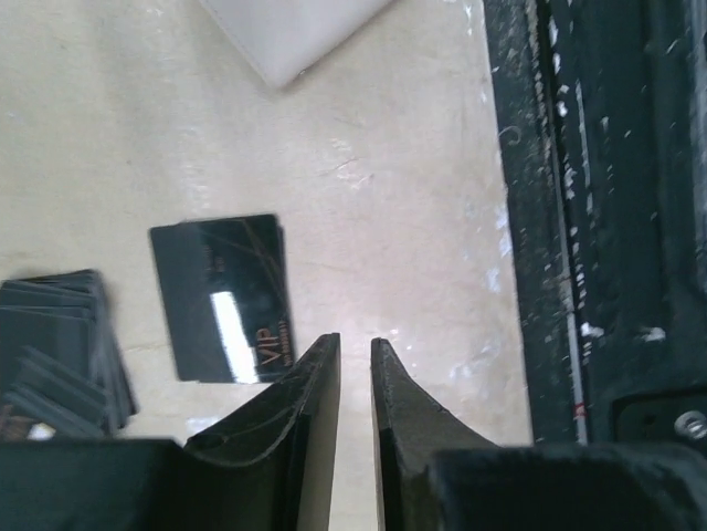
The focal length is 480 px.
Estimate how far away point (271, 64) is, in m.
0.228
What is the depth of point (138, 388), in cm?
26.3
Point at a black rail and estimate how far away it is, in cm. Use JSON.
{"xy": [611, 221], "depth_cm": 23.1}
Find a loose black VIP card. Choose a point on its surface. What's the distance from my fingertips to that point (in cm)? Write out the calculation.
Where the fingertips would meet: at (354, 347), depth ≈ 14.8 cm
Loose black VIP card: at (225, 298), depth ≈ 24.9 cm
Forward = object depth − fingertip depth = 24.9 − 14.8 = 10.1 cm
Right of the fingertips ≈ -7.3 cm
Down from the fingertips ≈ -0.9 cm
Straight-line distance = √(forward² + right² + down²) = √(10.1² + (-7.3)² + (-0.9)²) = 12.5 cm
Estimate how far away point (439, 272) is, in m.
0.243
